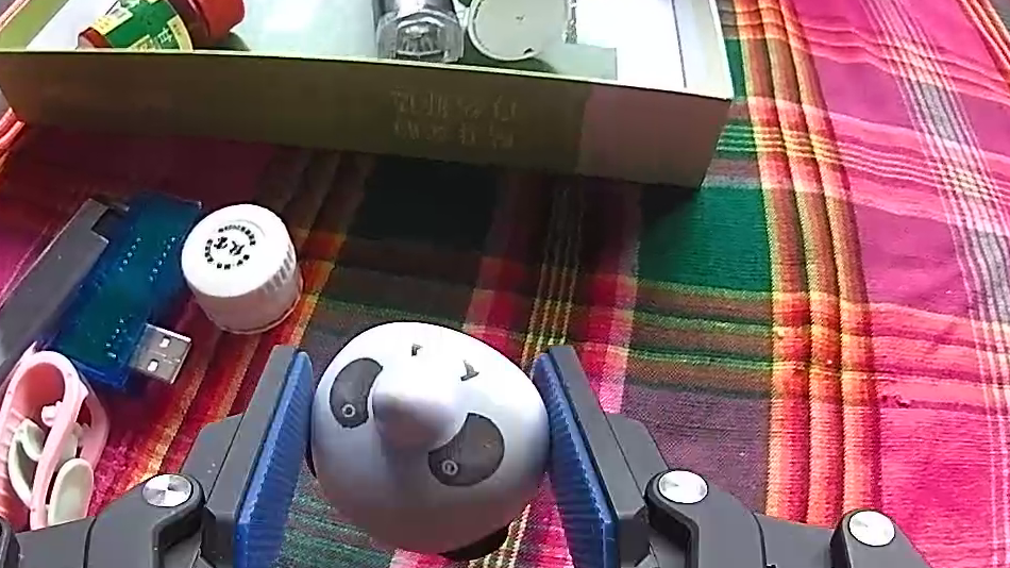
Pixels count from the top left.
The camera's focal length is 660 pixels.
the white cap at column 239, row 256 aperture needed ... 2.6 centimetres
